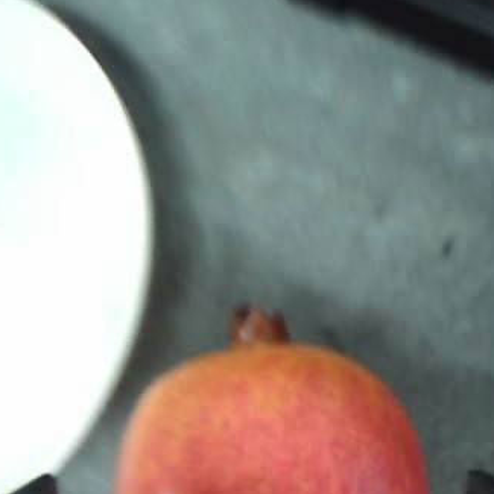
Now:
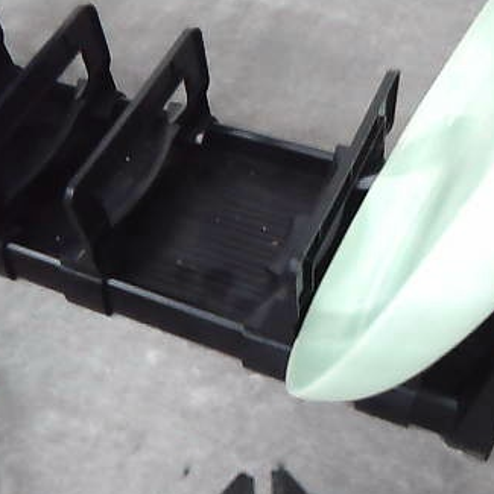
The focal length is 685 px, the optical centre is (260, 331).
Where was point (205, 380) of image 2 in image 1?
[479, 127]
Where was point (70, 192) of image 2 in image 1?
out of view
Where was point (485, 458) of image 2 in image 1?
out of view
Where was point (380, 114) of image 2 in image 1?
out of view
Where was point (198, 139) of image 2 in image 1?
out of view
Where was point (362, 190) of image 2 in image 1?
out of view
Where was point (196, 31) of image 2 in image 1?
out of view
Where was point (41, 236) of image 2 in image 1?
out of view
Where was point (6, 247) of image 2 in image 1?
out of view
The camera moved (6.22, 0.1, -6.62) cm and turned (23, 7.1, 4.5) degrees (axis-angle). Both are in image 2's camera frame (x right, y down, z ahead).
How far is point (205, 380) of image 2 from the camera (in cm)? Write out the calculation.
Match in image 1: (479, 127)
Lens distortion: small
Corrected for the turn = (479, 127) rotated by (-23, -7.1, -4.5) degrees = (376, 398)
Parallax in x = 376 − 205 = 171 px
Pixels from centre = 376 − 260 = 116 px
Depth = (focal length × move right − pixels from centre × move ahead) ÷ parallax = (685 × 6.22 − 116 × (-6.62)) ÷ 171 = (4260.7 − (-767.92)) ÷ 171 = 5028.62 ÷ 171 = 29.4 cm
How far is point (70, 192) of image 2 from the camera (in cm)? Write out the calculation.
Match in image 1: out of view, so can't triangulate
Depth by eye ≈ 25.7 cm
